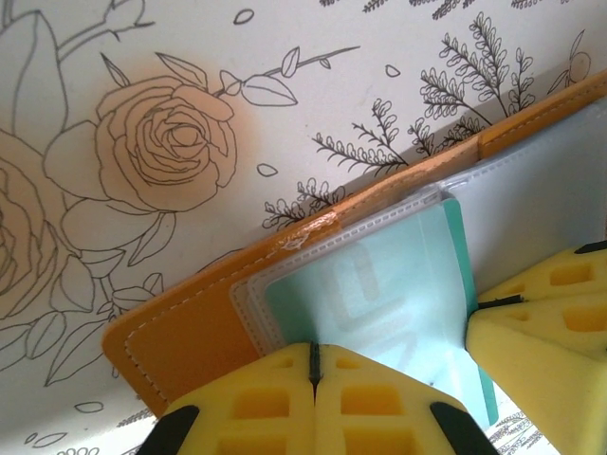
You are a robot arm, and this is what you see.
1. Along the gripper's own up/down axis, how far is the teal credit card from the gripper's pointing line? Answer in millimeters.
14 millimeters up.
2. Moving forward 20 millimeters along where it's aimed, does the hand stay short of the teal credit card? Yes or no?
No.
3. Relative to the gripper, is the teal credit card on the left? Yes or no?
No.
